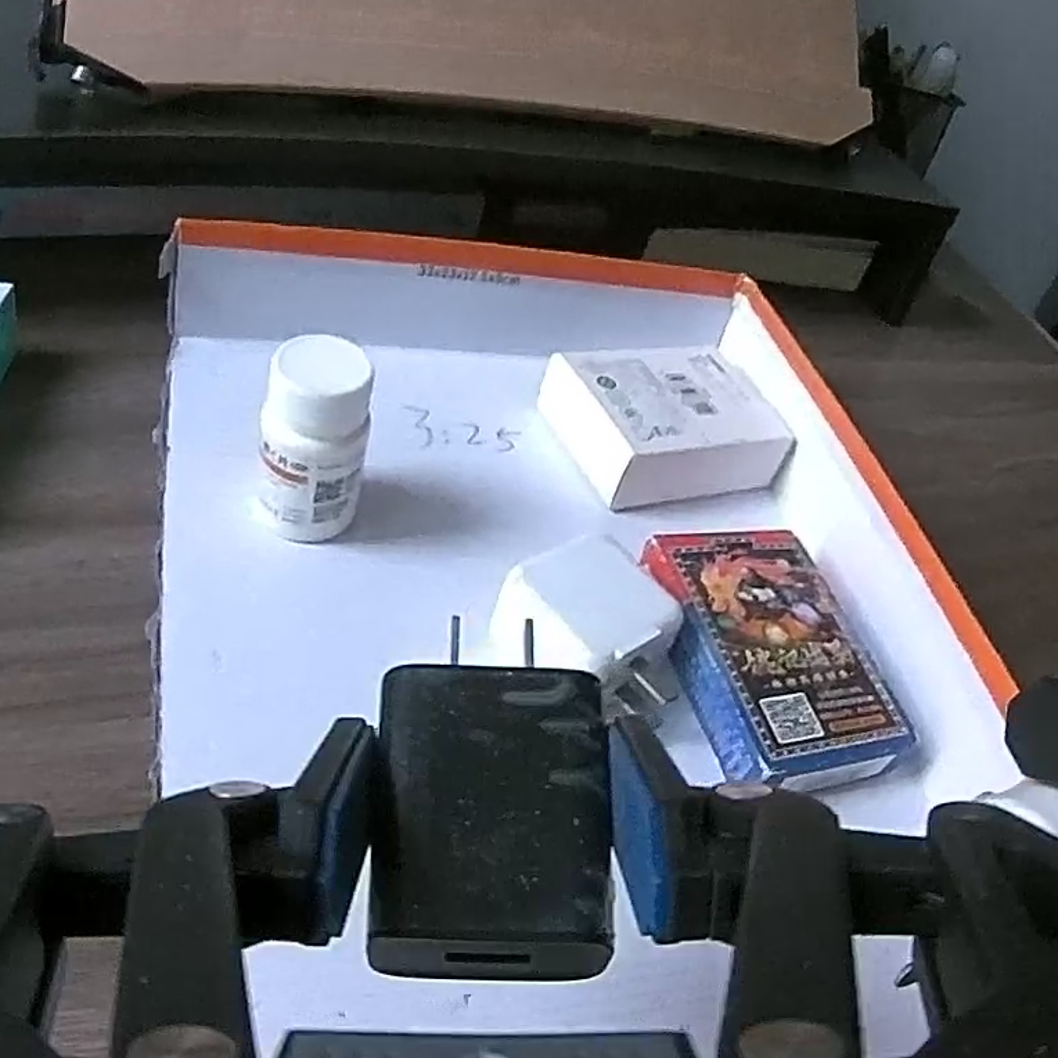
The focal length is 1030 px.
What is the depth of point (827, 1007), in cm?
6.5
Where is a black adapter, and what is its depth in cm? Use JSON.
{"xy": [492, 784], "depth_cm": 14.2}
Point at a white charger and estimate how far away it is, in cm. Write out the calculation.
Pixel: (576, 603)
Endpoints: (506, 576), (667, 649)
Size in pixels = √((667 - 506)² + (649 - 576)²) = 177 px
Real size ≈ 5.0 cm
Distance = focal length · real size / size in pixels = 1030 · 5.0 / 177 = 29.1 cm
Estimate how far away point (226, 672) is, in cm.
27.8
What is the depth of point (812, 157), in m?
0.481
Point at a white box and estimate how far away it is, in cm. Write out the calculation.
Pixel: (652, 428)
Endpoints: (552, 432), (781, 421)
Size in pixels = √((781 - 552)² + (432 - 421)²) = 229 px
Real size ≈ 8.8 cm
Distance = focal length · real size / size in pixels = 1030 · 8.8 / 229 = 39.6 cm
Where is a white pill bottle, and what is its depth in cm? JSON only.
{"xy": [315, 421], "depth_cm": 28.9}
